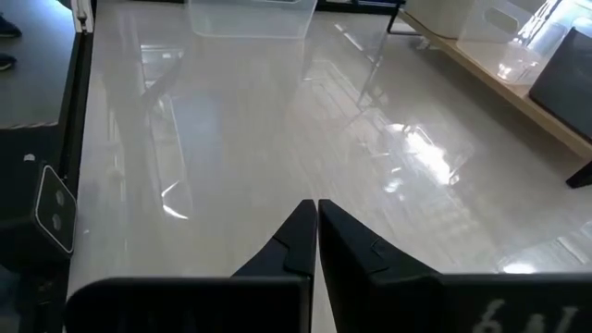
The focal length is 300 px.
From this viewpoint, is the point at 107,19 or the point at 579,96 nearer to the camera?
the point at 579,96

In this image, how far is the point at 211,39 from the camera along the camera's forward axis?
17.33 inches

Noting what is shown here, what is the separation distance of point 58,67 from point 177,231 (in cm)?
26.2

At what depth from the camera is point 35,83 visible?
0.999 ft

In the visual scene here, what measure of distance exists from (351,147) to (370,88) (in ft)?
0.47

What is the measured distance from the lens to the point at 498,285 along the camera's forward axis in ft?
0.12

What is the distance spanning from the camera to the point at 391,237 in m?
0.25

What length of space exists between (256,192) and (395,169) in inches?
5.76

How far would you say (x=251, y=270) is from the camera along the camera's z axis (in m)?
0.06

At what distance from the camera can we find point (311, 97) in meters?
0.38

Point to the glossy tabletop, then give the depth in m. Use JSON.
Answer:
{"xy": [277, 139], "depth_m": 0.308}

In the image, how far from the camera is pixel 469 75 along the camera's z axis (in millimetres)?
518

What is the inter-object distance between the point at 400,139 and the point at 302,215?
0.29m

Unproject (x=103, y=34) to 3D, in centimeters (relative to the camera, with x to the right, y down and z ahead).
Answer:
(-25.5, -17.7, 39.6)

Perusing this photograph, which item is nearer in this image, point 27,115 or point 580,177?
point 27,115

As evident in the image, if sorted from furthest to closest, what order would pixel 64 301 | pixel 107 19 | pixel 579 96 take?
pixel 107 19 > pixel 579 96 > pixel 64 301

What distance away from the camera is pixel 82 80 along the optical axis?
0.32 metres

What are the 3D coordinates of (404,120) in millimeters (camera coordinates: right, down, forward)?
(138, -58, 375)
